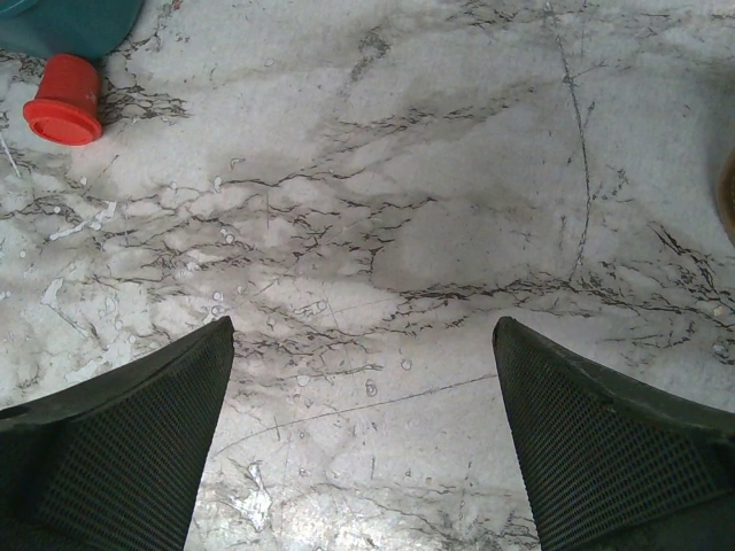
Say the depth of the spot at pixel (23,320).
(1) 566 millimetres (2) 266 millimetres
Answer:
(2)
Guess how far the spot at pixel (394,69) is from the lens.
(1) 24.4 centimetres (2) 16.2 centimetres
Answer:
(1)
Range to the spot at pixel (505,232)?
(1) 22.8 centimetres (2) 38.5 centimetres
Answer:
(1)
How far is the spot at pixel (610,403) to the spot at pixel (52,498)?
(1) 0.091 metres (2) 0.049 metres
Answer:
(1)
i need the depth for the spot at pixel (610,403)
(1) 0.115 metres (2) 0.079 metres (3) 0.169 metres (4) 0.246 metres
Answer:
(2)
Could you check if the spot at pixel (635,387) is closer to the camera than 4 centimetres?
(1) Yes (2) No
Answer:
(2)
